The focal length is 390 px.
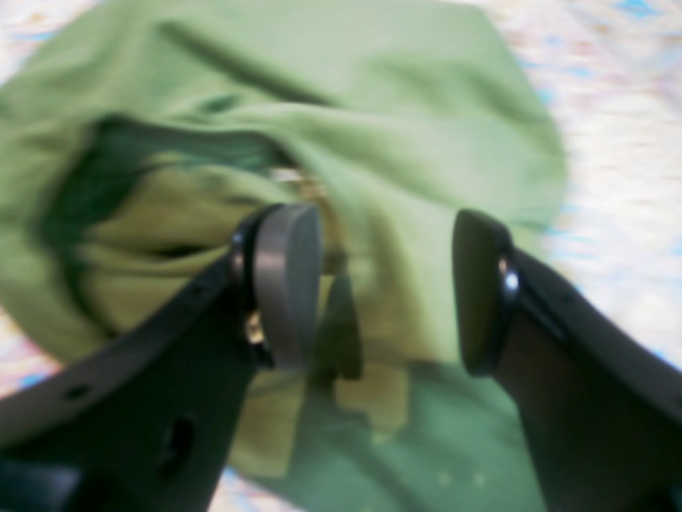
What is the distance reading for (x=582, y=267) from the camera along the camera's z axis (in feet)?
0.715

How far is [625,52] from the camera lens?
0.263m

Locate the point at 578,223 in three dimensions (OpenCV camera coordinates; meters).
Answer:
(0.146, -0.020, 0.226)

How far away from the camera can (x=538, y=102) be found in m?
0.249

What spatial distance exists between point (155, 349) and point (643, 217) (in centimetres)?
27.3

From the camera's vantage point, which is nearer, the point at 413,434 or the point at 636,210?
the point at 413,434

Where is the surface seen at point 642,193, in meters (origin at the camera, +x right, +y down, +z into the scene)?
(0.192, -0.040, 0.230)

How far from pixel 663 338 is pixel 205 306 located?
246 millimetres

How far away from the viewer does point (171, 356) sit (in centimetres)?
6.9

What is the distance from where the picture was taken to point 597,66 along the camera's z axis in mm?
260

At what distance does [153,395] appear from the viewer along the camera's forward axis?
66 mm

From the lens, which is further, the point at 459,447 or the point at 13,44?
the point at 13,44

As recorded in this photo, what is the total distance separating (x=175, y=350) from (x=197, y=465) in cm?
2.5

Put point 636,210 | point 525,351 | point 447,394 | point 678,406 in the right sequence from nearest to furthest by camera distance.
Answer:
point 678,406
point 525,351
point 447,394
point 636,210

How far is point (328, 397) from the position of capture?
0.185 meters

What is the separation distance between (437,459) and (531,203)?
149 millimetres

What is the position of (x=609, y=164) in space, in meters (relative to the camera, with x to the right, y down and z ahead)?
(0.175, -0.060, 0.237)

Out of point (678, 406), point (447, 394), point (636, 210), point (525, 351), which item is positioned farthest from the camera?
point (636, 210)

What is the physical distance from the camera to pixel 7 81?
0.855 feet

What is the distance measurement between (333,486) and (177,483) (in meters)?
0.138

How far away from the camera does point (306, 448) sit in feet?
0.616

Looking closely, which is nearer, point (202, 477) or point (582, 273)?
point (202, 477)

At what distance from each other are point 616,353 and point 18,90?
1.083 feet
